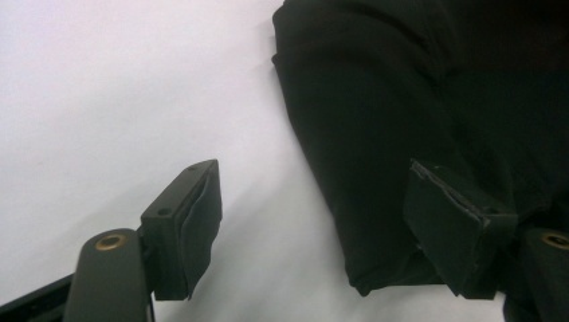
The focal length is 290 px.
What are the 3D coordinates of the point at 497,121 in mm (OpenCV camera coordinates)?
(128, -24, 175)

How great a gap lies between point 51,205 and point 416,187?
0.443 ft

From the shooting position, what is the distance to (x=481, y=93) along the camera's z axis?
18.3 cm

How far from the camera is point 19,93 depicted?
0.136 m

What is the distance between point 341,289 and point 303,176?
0.054 metres

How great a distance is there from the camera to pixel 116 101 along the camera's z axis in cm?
14.5

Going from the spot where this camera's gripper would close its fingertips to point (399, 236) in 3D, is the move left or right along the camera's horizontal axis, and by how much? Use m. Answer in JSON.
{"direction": "right", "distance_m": 0.032}

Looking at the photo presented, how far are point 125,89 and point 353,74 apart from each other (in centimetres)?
11.9

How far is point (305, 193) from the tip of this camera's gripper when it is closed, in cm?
2.9

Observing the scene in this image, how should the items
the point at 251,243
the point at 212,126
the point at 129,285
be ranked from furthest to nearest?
the point at 212,126 > the point at 251,243 > the point at 129,285

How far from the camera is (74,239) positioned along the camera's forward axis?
110 millimetres

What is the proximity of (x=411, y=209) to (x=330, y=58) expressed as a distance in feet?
0.323

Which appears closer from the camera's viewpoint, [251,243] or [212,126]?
[251,243]

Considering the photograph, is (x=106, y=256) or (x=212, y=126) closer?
(x=106, y=256)

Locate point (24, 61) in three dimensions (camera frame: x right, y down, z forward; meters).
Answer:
(-0.130, -0.050, 0.145)

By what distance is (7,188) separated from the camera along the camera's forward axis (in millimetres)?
114

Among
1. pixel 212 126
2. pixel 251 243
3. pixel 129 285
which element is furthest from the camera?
pixel 212 126

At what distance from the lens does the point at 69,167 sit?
12.3 centimetres

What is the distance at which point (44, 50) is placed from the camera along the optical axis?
0.151m

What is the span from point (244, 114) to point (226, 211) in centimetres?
5.6

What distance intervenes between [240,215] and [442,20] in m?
0.176

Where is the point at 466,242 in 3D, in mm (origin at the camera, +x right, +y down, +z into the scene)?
(42, 19, 67)

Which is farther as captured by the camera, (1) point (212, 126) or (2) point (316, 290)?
(1) point (212, 126)

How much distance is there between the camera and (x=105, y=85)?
0.486ft

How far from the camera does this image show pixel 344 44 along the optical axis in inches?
6.32

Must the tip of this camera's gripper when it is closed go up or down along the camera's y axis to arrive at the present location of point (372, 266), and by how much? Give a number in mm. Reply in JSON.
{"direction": "down", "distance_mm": 28}

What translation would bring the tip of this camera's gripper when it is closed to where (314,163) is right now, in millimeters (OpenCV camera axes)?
(4, -7, 18)
